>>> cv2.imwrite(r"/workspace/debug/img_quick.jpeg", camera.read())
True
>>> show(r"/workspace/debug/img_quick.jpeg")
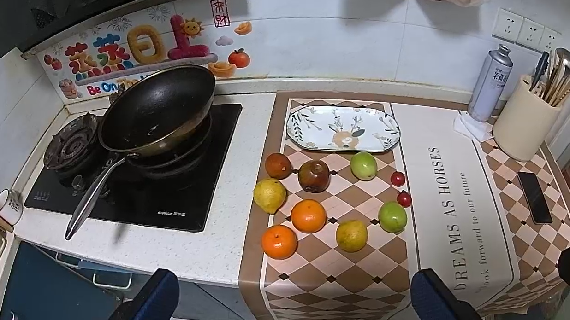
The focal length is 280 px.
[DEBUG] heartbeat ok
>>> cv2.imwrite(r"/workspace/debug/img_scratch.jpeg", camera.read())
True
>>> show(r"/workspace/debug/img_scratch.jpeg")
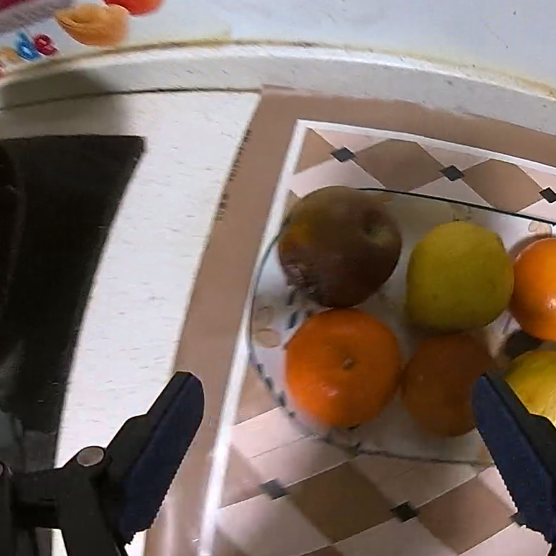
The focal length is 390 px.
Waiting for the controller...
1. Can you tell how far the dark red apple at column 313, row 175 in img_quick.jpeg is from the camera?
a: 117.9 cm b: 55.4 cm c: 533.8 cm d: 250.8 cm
b: 55.4 cm
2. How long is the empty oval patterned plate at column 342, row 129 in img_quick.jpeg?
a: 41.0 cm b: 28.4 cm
b: 28.4 cm
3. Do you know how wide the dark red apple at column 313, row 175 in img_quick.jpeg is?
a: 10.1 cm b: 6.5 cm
b: 6.5 cm
